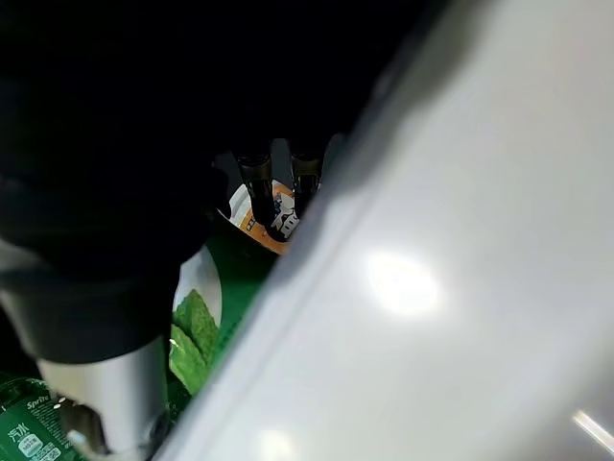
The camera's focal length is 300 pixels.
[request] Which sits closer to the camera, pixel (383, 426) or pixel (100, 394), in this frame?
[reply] It's pixel (100, 394).
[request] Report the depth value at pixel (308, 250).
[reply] Pixel (308, 250) sits about 8.2 centimeters away.
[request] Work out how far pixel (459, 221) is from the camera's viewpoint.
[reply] 8.2 centimeters from the camera.
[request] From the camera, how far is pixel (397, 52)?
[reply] Depth: 6.4 centimeters.
